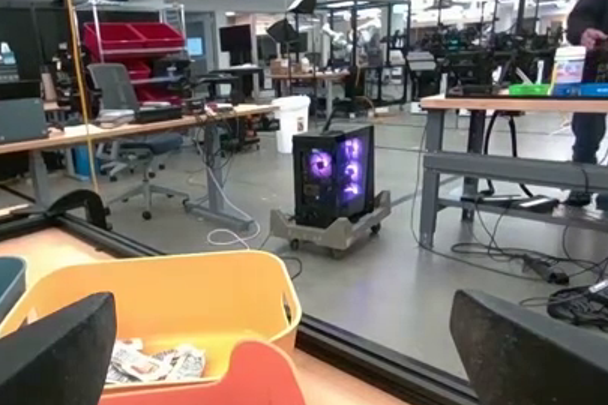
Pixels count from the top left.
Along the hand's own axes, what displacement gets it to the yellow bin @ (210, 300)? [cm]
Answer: left by 3.1 centimetres, down by 16.5 centimetres, forward by 29.6 centimetres
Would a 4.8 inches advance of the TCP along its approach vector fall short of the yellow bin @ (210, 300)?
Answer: yes
